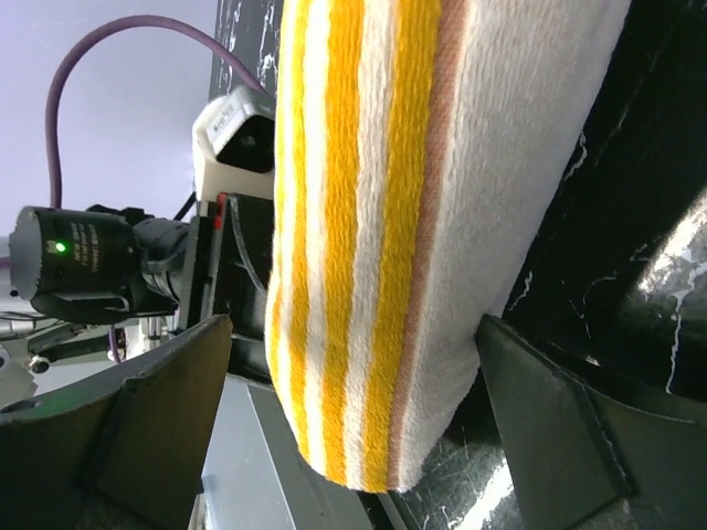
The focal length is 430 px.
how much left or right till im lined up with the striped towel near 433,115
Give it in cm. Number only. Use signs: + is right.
+2.0
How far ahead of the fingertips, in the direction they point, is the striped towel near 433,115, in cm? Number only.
1.4
